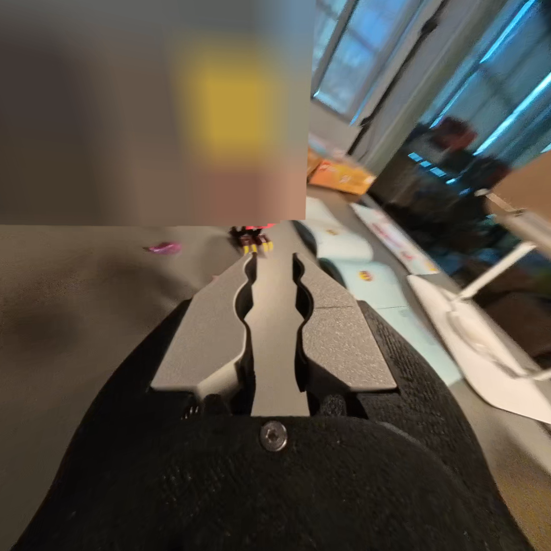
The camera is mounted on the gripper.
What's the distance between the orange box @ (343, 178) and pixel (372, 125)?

336.7 centimetres

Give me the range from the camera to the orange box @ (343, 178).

60.3 centimetres

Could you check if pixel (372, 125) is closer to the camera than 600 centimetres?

yes

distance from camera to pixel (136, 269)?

18.7 centimetres

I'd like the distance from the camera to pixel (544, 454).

25.3 centimetres

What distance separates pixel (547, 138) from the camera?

430.7 centimetres

